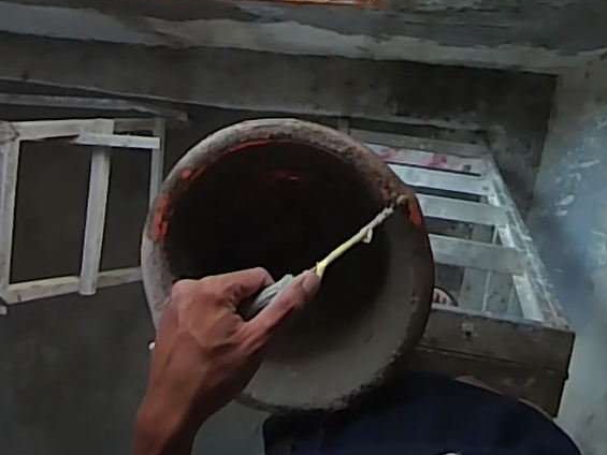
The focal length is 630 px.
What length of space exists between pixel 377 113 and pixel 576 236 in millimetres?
1017

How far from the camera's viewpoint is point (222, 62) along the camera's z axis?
2.567m

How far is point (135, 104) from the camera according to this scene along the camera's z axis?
2.594 meters

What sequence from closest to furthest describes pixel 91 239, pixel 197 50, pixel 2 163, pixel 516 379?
pixel 516 379
pixel 2 163
pixel 91 239
pixel 197 50

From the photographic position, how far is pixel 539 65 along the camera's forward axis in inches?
88.45

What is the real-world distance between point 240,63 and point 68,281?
113.2cm

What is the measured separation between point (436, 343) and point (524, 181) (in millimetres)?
1831

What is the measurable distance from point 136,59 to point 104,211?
958mm

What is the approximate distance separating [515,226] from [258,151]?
2.179 feet

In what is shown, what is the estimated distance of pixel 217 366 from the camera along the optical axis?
40.3 cm

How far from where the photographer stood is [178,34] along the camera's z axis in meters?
2.476

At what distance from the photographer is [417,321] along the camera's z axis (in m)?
0.624

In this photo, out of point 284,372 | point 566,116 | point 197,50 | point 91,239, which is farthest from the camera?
point 197,50

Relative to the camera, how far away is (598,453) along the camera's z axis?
1.421 m

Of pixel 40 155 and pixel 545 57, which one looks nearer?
pixel 545 57

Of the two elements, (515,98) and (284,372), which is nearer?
(284,372)

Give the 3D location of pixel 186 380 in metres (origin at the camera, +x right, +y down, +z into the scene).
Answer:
(-0.074, 0.097, 0.399)

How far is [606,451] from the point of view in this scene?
1375 millimetres

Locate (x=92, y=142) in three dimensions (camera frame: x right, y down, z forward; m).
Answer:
(-0.639, -0.259, 1.901)

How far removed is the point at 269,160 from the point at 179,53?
1.965 meters

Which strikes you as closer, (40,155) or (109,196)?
(109,196)

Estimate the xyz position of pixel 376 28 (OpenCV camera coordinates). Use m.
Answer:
(0.223, -0.609, 1.901)

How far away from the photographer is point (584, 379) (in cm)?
157.7
